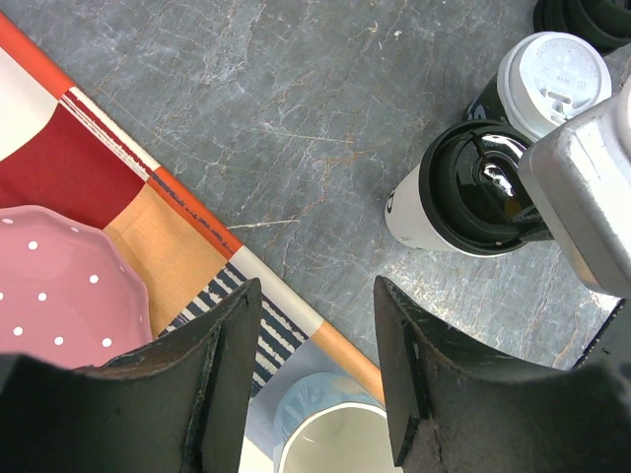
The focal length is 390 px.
How far into the scene is the surface at [447, 229], counting from the camera?
A: 4.5 in
B: 9.4 in
-> B
Camera-to-surface at [162, 245] range?
A: 3.9 in
B: 6.9 in
C: 12.4 in
D: 2.1 in
-> C
Tell me how far it is between the surface at [254, 244] and the surface at [447, 229].
A: 6.5 in
B: 3.0 in
-> A
What's the camera depth reading for the surface at [254, 244]?
A: 2.8 in
B: 1.3 in
C: 6.0 in
D: 13.1 in
-> D
